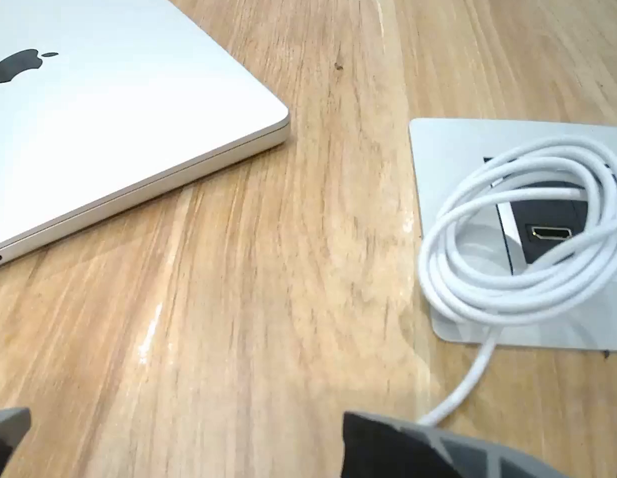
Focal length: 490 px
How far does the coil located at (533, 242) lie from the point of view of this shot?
Approximately 199 mm.
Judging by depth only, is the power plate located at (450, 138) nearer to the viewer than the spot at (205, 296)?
no
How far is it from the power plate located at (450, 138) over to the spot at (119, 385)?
~182 mm
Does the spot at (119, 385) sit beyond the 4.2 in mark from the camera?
yes
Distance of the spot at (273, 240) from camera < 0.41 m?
yes
